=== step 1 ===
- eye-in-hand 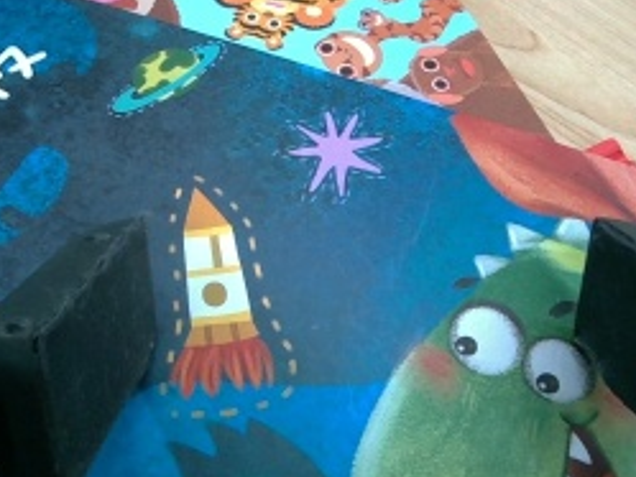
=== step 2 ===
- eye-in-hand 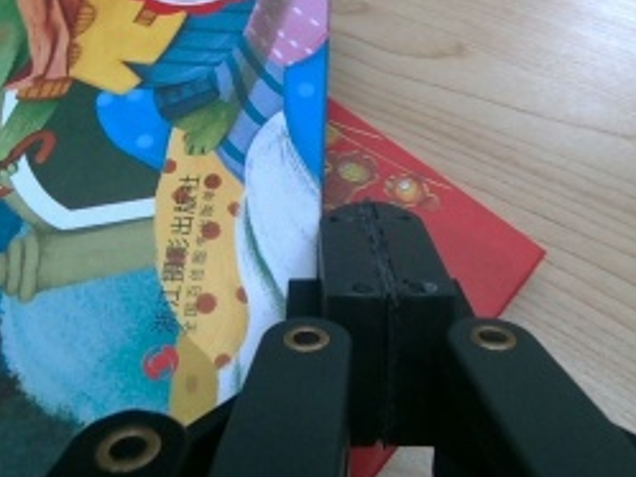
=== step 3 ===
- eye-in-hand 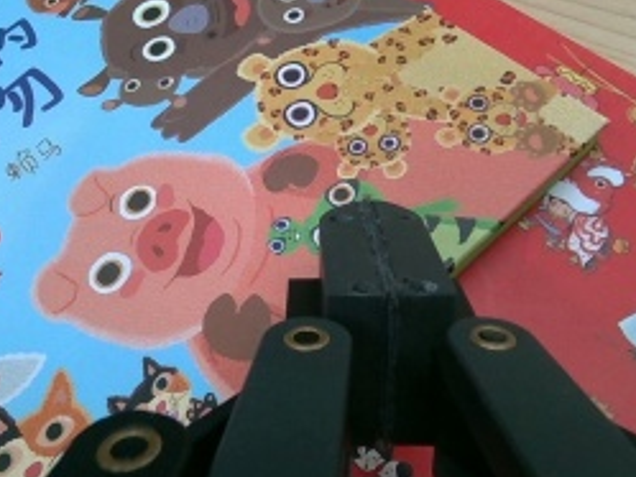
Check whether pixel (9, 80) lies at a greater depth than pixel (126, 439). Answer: yes
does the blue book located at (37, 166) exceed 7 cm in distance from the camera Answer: yes
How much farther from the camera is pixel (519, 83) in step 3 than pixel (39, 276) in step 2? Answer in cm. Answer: 3.4 cm
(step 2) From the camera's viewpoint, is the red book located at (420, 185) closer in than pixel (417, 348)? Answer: no
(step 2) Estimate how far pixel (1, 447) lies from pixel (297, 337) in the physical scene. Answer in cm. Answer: 5.3 cm
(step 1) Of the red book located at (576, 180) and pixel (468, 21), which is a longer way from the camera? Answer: pixel (468, 21)
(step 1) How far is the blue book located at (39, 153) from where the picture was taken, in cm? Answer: 12.1 cm
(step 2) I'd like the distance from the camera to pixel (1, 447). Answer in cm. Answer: 8.7 cm
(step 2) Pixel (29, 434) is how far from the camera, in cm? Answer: 8.8 cm
